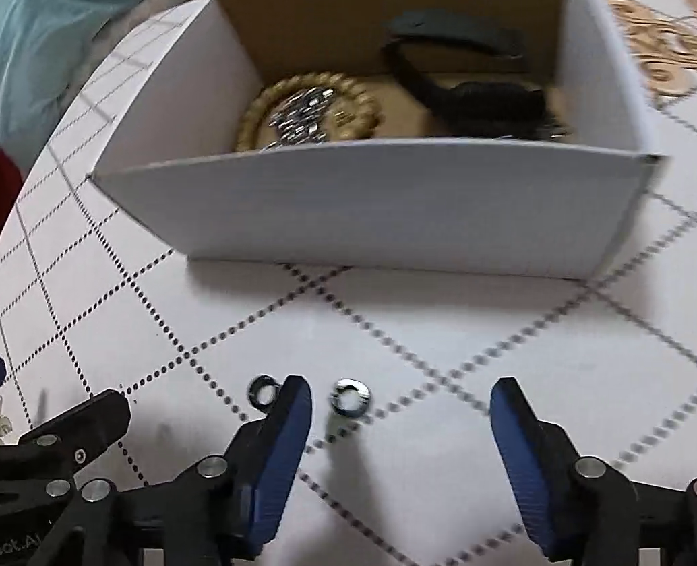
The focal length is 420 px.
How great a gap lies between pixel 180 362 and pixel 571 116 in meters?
0.201

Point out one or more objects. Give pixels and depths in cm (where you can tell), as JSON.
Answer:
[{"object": "silver chain", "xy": [302, 119]}, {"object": "dark ring", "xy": [263, 389]}, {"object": "silvery ring", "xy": [353, 397]}, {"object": "white cardboard box", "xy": [390, 200], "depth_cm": 11.3}, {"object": "patterned table", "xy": [471, 362], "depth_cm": 13.6}, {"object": "wooden bead bracelet", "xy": [262, 109]}]

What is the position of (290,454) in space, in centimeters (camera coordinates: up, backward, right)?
(-4.3, -9.8, -1.6)

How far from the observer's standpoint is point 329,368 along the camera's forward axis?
149 millimetres

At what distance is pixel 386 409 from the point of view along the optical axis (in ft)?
0.451

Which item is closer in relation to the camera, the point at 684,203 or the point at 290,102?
the point at 684,203

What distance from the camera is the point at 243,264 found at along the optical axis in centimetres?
18.0

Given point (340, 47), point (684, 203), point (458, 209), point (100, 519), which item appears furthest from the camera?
point (340, 47)

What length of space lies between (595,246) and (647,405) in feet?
0.195

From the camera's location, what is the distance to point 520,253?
0.127 meters

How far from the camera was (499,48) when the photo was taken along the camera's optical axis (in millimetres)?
129

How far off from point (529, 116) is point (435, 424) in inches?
5.12

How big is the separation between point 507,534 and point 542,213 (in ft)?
0.331

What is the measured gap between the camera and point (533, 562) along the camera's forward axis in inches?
4.01

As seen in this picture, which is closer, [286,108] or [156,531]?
[156,531]

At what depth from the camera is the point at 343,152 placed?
3.82 inches

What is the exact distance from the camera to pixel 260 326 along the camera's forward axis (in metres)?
0.165

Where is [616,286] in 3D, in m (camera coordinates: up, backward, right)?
(-0.002, -0.130, 0.097)
